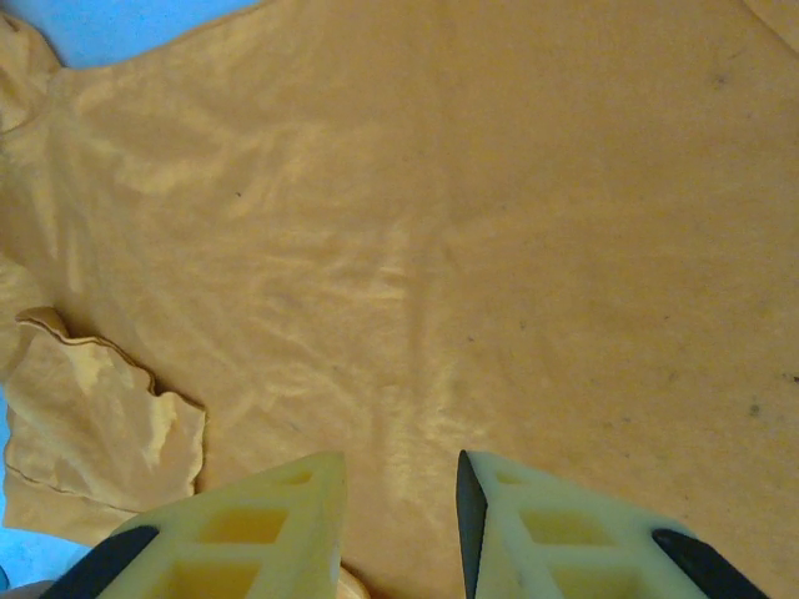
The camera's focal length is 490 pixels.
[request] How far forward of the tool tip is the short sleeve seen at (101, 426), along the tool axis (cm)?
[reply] About 20.2 cm
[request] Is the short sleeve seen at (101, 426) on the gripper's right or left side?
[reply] Left
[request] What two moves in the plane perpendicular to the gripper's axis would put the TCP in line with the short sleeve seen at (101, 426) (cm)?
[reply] 21.7 cm to the left; 16.8 cm down
